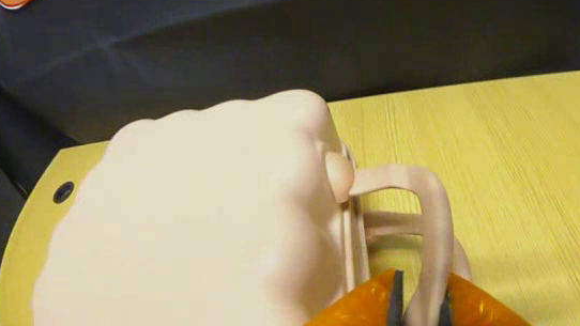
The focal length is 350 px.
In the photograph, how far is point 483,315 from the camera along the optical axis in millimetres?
90

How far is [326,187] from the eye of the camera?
156mm

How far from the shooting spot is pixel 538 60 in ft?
1.20

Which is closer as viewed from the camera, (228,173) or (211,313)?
(211,313)

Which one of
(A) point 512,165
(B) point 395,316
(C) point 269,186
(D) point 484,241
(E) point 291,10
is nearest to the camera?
(B) point 395,316

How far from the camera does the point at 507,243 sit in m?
0.24

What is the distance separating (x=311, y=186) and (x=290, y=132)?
3.6 cm

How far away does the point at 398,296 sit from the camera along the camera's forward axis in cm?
11.7

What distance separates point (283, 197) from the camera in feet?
0.48

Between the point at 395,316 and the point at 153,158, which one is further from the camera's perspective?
the point at 153,158

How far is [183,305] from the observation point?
13.1 cm

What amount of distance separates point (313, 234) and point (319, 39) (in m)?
0.34

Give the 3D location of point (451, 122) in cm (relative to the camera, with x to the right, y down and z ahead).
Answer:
(19.3, -5.6, 37.4)

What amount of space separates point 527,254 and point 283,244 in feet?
0.72

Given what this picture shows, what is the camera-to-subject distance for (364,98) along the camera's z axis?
18.23 inches

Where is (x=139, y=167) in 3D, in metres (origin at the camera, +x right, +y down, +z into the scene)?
(-0.093, 0.005, 0.191)

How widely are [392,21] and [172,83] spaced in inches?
13.04
